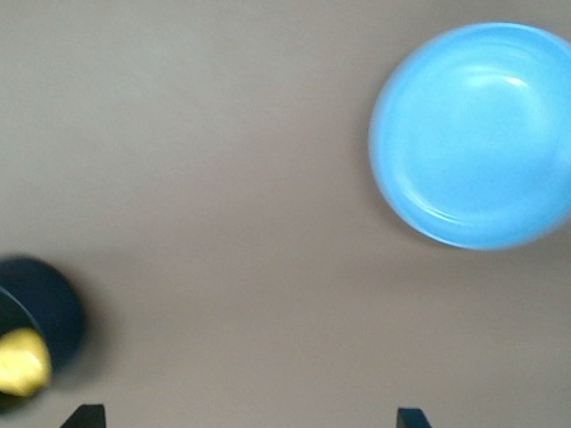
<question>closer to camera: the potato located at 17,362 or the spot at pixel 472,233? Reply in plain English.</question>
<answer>The potato located at 17,362 and the spot at pixel 472,233 differ in depth, and the closer of them is the spot at pixel 472,233.</answer>
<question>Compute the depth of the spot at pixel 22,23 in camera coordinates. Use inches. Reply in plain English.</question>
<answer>Seen from the camera, the spot at pixel 22,23 lies at a depth of 20.3 in.</answer>
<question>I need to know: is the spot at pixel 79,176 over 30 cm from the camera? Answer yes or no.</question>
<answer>Yes</answer>
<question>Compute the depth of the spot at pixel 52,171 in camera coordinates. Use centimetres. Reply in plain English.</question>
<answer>The spot at pixel 52,171 is at a depth of 54.8 cm.</answer>
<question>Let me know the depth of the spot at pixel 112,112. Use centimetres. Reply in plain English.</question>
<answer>The z-distance from the camera to the spot at pixel 112,112 is 52.2 cm.</answer>
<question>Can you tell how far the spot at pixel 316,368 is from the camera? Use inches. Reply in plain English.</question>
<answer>The z-distance from the camera to the spot at pixel 316,368 is 21.5 in.</answer>
